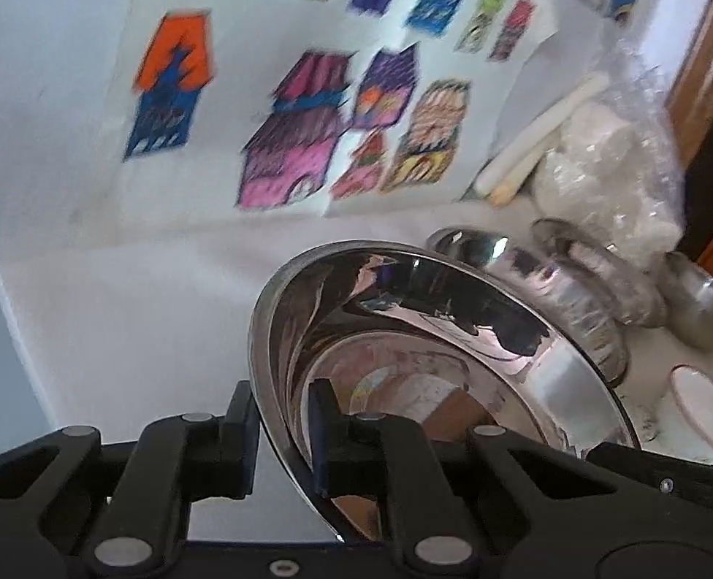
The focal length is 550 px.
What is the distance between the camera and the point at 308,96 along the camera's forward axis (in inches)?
12.67

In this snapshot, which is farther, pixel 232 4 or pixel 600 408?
pixel 232 4

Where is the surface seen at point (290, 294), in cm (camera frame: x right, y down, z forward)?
(-2.3, 0.2, 19.0)

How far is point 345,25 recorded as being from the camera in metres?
0.301

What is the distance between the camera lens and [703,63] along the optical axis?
0.607 meters

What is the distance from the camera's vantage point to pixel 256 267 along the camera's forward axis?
32.2 cm

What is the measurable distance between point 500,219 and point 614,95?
0.677 feet

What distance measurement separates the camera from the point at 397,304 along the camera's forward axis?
0.771ft

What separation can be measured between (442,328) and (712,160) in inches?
34.23

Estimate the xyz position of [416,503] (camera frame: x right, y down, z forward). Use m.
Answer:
(0.009, 0.031, 0.074)

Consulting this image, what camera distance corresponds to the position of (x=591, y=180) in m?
0.553

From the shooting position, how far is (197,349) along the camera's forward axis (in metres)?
0.253

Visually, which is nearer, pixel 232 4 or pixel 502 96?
pixel 232 4

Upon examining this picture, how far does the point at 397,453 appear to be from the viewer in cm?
9.1

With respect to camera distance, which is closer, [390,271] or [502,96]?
[390,271]

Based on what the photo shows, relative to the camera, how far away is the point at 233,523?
0.186 metres

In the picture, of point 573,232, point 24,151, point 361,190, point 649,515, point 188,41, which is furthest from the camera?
point 573,232

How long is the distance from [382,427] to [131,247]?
0.765 ft

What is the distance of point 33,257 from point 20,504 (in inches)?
8.93

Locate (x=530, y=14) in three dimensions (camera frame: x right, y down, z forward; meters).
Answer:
(0.161, -0.239, 0.425)

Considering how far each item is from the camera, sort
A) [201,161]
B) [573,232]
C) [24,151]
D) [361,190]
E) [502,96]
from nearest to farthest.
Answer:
[24,151] → [201,161] → [361,190] → [502,96] → [573,232]

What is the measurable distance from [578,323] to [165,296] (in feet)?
0.967

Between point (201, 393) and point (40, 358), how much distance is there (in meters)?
0.074
